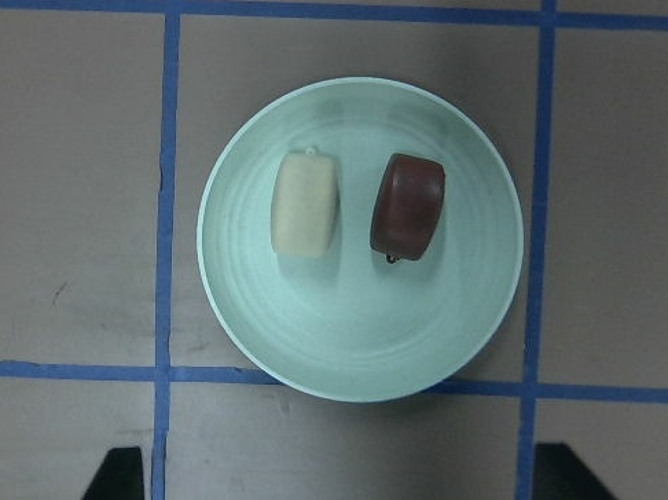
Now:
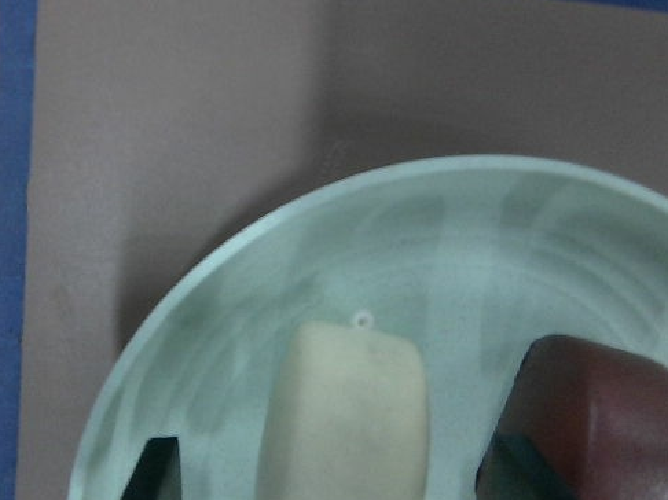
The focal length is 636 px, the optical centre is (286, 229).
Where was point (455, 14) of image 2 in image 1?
[344, 31]
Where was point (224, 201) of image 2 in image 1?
[255, 112]
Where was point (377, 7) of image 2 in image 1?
[312, 31]
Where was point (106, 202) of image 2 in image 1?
[207, 116]
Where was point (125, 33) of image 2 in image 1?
[213, 49]
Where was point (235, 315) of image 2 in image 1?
[260, 155]
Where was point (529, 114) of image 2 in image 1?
[380, 69]
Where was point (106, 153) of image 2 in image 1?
[207, 96]
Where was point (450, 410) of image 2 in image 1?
[357, 199]
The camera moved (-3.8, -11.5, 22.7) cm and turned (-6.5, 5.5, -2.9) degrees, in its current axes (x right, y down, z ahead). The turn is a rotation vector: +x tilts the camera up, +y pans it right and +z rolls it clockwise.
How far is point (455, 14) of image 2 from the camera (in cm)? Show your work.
In image 1: (344, 31)
Lens distortion: small
Without the rotation = (344, 31) rotated by (6.5, -5.5, 2.9) degrees = (296, -48)
Shift in x = 296 - 455 = -159 px
Pixels from centre = 296 - 286 = 10 px
Depth = (focal length * move right - pixels from centre * move ahead) / shift = (636 * (-3.8) - 10 * 22.7) / (-159) = (-2416.8 - 227) / (-159) = -2643.8 / (-159) = 16.6 cm
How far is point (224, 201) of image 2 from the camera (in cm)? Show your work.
In image 1: (255, 112)
Lens distortion: small
Without the rotation = (255, 112) rotated by (6.5, -5.5, 2.9) degrees = (200, 31)
Shift in y = 31 - 201 = -170 px
Pixels from centre = 31 - 229 = -198 px
Depth = (focal length * move down - pixels from centre * move ahead) / shift = (636 * (-11.5) - (-198) * 22.7) / (-170) = (-7314 - (-4494.6)) / (-170) = -2819.4 / (-170) = 16.6 cm
